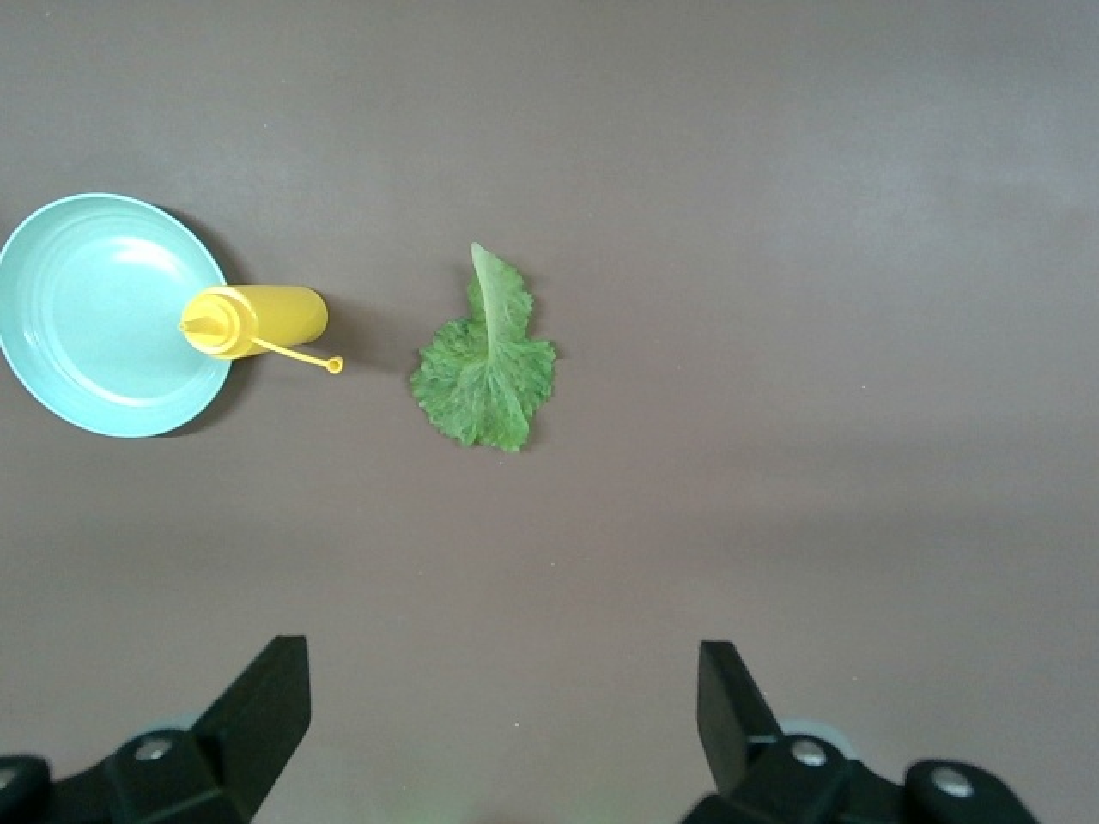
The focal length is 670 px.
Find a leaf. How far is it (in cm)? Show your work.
Location: (483, 378)
Edge pixels: (454, 438), (525, 290)
Size in the image = sqrt((525 - 454)^2 + (438 - 290)^2) = 164 px
Actual size ≈ 14.1 cm
Depth = focal length * actual size / size in the image = 670 * 14.1 / 164 = 57.6 cm
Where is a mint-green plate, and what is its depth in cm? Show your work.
Location: (100, 270)
Edge pixels: (115, 194), (115, 435)
Size in the image = 435 - 194 = 241 px
Actual size ≈ 19.8 cm
Depth = focal length * actual size / size in the image = 670 * 19.8 / 241 = 55.0 cm
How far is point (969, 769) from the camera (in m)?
0.10
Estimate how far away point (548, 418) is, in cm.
58.0
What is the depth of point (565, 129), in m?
0.53
